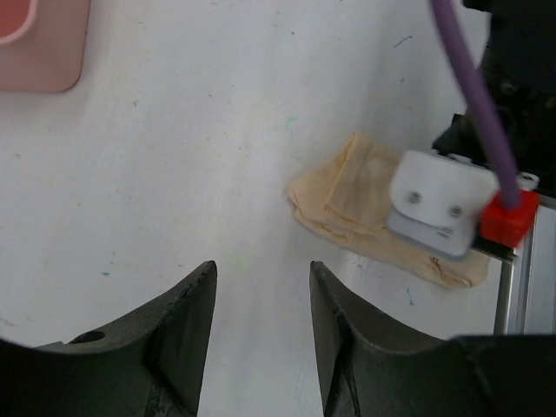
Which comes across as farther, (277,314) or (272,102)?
(272,102)

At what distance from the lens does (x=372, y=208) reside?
0.318 metres

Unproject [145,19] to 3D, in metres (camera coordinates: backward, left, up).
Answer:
(-0.335, 0.138, 0.192)

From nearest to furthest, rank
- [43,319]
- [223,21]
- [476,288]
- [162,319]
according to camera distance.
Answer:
[162,319] < [43,319] < [476,288] < [223,21]

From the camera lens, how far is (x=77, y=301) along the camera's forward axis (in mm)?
285

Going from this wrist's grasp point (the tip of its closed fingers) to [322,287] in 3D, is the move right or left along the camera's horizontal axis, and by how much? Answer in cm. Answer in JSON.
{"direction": "right", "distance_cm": 2.1}

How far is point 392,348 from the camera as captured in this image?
61mm

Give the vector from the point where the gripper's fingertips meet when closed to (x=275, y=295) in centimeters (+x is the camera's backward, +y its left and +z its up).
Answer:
(-15.0, -0.1, -5.0)

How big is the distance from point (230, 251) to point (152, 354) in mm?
234

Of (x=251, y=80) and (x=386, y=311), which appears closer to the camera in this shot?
(x=386, y=311)

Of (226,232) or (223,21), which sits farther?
(223,21)

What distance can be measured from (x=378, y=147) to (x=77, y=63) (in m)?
0.291

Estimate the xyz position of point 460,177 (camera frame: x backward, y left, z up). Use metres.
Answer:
(-0.163, -0.086, 0.016)

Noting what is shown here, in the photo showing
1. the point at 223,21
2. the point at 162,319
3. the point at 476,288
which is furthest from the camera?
the point at 223,21

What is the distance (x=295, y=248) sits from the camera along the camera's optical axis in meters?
0.307

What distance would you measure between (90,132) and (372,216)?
0.272 m

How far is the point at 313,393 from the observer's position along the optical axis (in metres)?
0.287

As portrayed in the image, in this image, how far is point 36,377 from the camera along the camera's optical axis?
0.041 metres

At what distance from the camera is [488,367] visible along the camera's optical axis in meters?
0.032

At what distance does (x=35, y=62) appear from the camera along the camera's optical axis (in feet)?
0.860

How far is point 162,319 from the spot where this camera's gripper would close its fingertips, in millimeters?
67

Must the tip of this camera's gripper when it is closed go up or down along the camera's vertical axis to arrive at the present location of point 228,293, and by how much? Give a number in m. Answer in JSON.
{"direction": "down", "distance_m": 0.047}

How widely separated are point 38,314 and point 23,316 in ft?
0.041

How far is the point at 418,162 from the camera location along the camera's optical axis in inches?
6.78

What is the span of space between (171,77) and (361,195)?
8.48 inches

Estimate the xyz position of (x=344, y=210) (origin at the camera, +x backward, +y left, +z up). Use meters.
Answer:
(-0.315, -0.056, 0.001)

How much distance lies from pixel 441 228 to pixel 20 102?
0.368 metres
